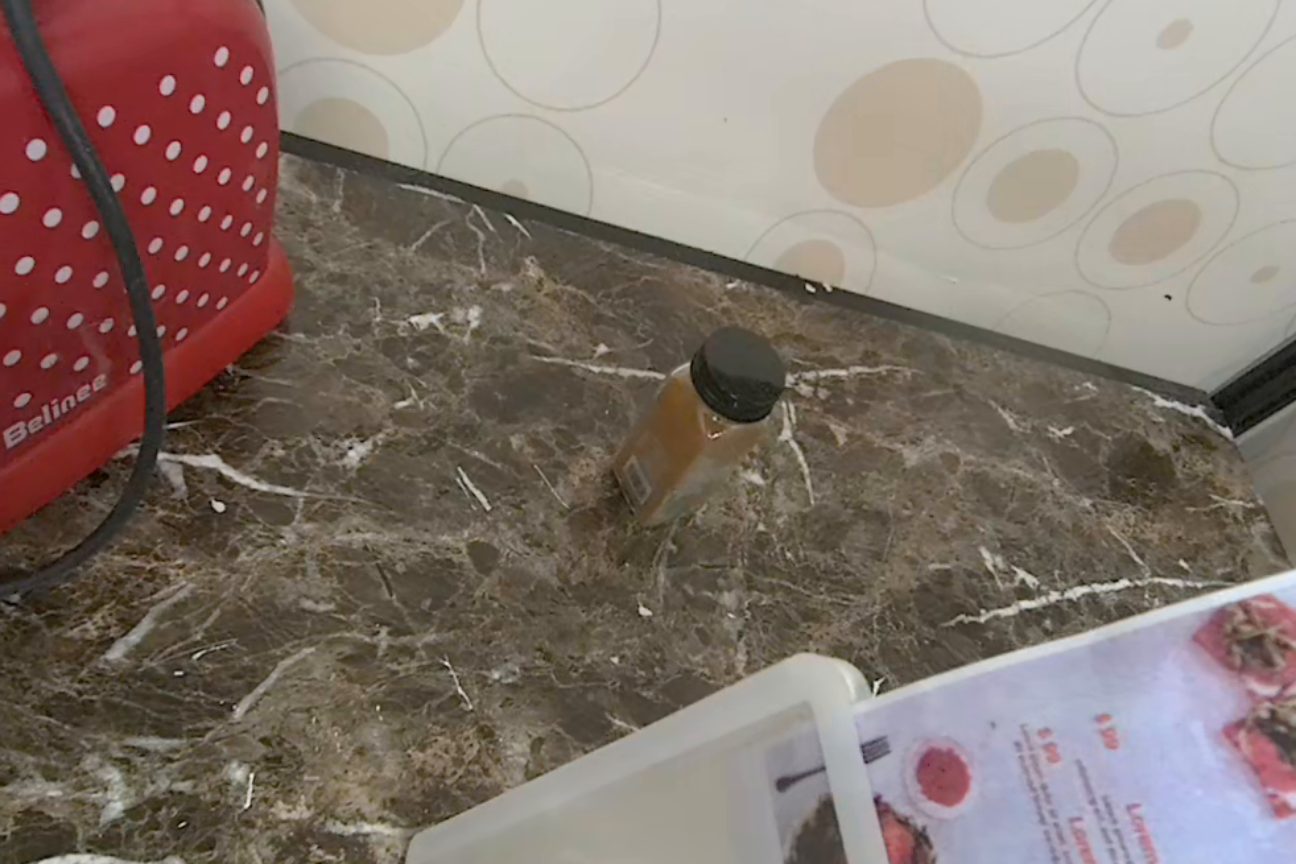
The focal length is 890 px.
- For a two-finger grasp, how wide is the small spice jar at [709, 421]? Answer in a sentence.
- The small spice jar at [709, 421] measures 51 millimetres across.
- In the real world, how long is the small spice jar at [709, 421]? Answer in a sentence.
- The longest measurement of the small spice jar at [709, 421] is around 106 millimetres.
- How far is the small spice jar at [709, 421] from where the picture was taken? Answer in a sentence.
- Along the camera's viewing axis, the small spice jar at [709, 421] is 407 millimetres out.
